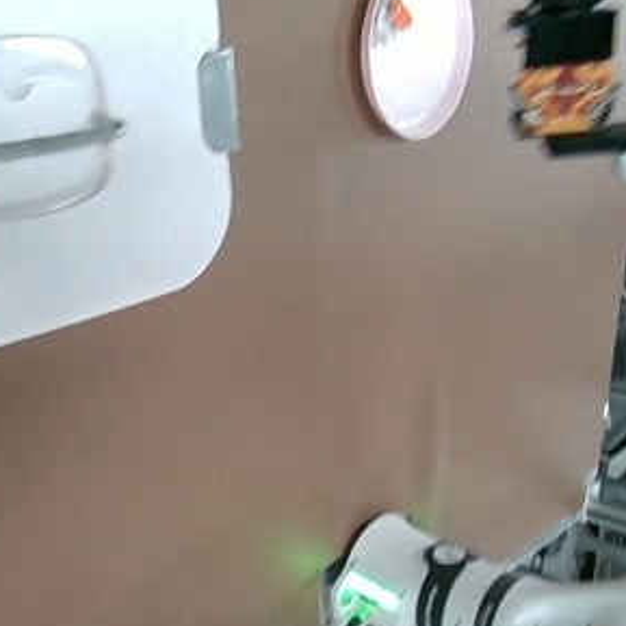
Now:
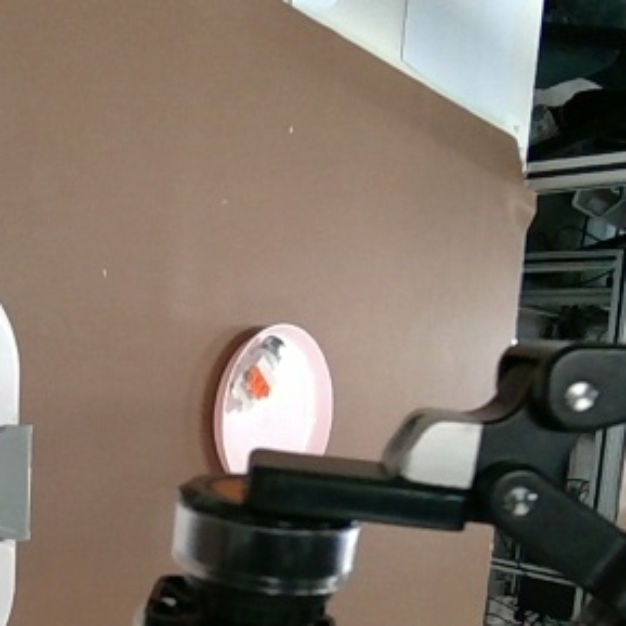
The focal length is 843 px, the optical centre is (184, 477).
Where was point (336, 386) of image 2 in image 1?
[476, 10]
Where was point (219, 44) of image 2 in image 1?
out of view
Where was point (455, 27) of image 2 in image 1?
out of view
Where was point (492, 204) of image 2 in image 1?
out of view
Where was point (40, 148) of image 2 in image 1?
out of view
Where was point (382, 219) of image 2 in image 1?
out of view
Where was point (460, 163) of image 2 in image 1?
out of view
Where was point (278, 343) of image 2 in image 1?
out of view
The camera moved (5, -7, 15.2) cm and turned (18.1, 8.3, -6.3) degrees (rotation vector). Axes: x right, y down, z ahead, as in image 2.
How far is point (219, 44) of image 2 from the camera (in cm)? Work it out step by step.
In image 1: out of view, so can't triangulate
Depth by eye ~ 75.0 cm
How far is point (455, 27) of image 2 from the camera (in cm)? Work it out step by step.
In image 1: out of view, so can't triangulate
Depth by eye ~ 105.9 cm
